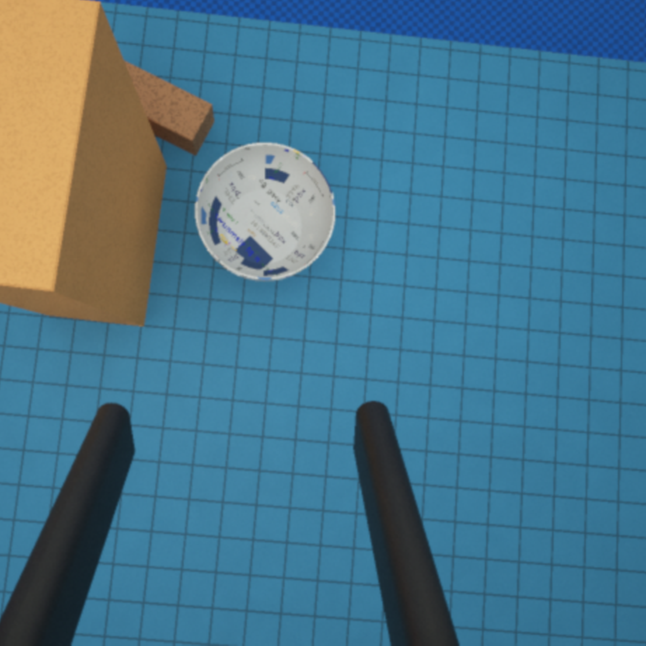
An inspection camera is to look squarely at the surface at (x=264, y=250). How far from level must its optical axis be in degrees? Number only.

90

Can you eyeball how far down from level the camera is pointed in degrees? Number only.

81

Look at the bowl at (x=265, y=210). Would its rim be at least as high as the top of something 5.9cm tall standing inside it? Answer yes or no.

No.

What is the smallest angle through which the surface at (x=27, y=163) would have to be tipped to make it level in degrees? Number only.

0

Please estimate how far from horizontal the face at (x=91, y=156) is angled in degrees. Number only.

90

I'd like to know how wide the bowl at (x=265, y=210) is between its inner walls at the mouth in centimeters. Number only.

8.8

